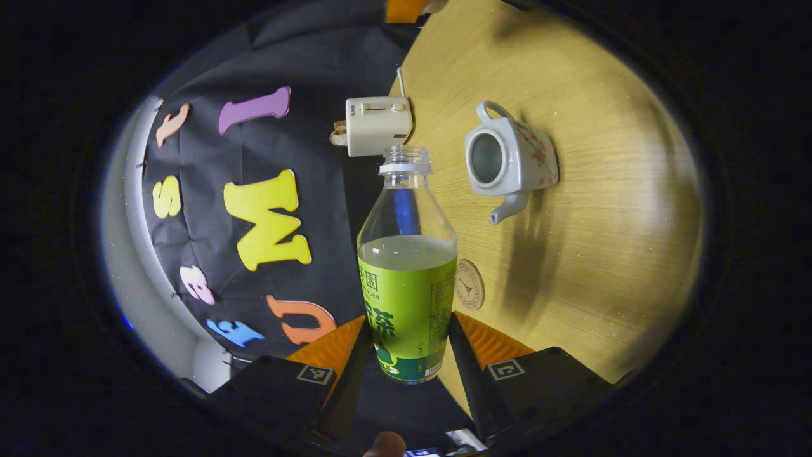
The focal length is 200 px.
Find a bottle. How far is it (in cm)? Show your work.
Pixel: (407, 237)
Opposite edges: (359, 264), (455, 264)
Size in the image = 455 - 359 = 96 px
Real size: about 5.1 cm
Depth = focal length * real size / size in the image = 200 * 5.1 / 96 = 10.6 cm
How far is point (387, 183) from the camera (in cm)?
10.9
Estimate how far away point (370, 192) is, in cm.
60.3
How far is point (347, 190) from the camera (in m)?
0.58
